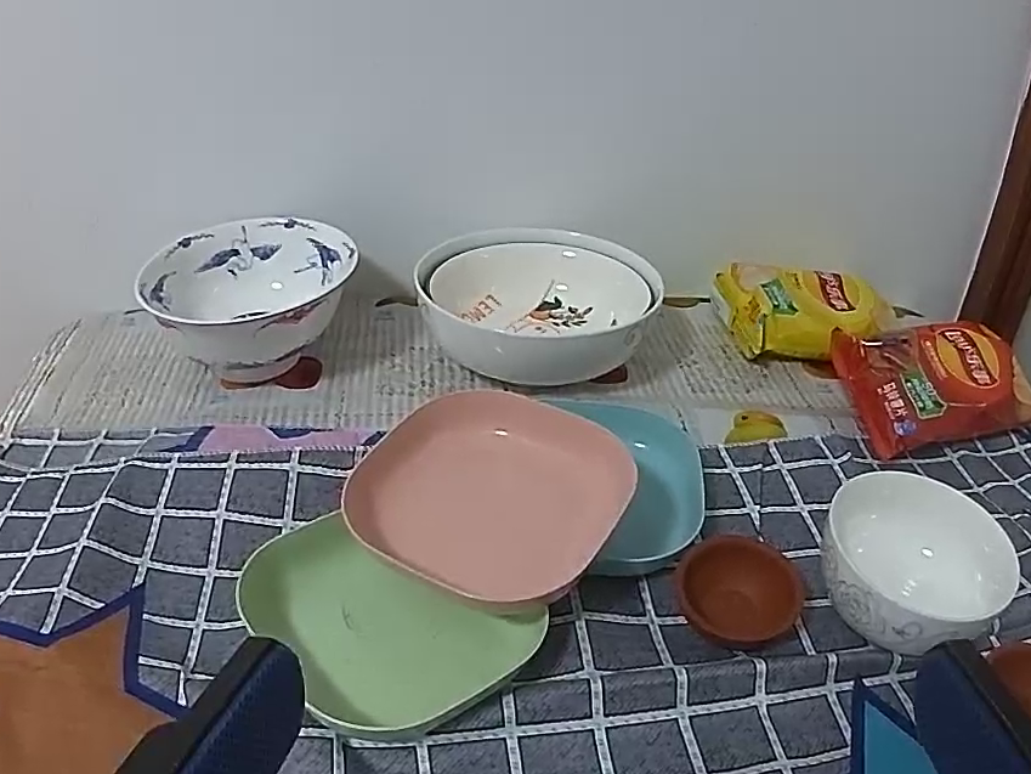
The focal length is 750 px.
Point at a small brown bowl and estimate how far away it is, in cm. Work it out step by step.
Pixel: (741, 589)
Endpoints: (682, 557), (791, 623)
Size in pixels = √((791 - 682)² + (623 - 557)²) = 127 px
Actual size ≈ 7.1 cm
Depth = focal length · actual size / size in pixels = 750 · 7.1 / 127 = 41.9 cm
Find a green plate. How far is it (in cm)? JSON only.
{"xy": [396, 655], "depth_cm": 35.4}
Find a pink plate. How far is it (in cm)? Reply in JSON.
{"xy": [491, 497], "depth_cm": 41.4}
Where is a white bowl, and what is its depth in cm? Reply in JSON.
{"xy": [916, 563], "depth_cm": 43.9}
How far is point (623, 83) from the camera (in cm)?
60.2
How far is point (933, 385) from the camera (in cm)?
55.6
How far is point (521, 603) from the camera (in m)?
0.341
